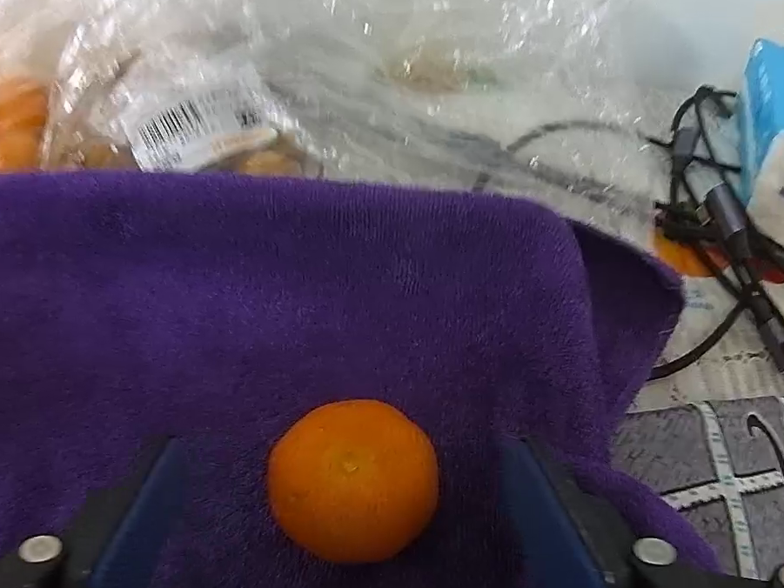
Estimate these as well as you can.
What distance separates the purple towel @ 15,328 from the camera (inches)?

7 inches

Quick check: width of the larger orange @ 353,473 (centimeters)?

4 centimeters

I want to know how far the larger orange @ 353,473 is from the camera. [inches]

4 inches

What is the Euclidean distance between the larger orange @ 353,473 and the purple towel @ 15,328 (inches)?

5 inches

